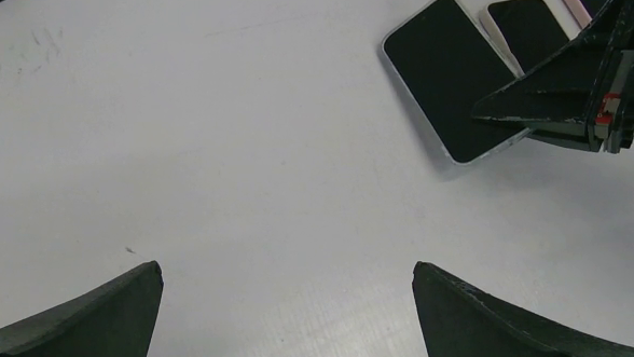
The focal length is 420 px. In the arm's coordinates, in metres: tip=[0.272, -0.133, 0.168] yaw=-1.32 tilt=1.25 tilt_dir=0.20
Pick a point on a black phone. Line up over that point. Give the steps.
Black phone: at (522, 25)
Spot straight below the gripper: (261, 328)
Error right in the image ≈ 0.250 m
Error up in the image ≈ 0.291 m
Image right, in the arm's axes = (cos(yaw), sin(yaw)) = (cos(-1.32), sin(-1.32)) = (0.248, -0.969)
Image up, in the arm's axes = (-sin(yaw), cos(yaw)) = (0.969, 0.248)
Move = error right × image right + error up × image up = 0.250 × (0.248, -0.969) + 0.291 × (0.969, 0.248) = (0.344, -0.170) m
New position = tip + move = (0.272, -0.133) + (0.344, -0.170) = (0.616, -0.303) m
Distance to move = √(0.344² + (-0.170)²) = 0.384 m
Lined up to begin with (within 0.02 m)? 0.384 ≥ 0.02, so no
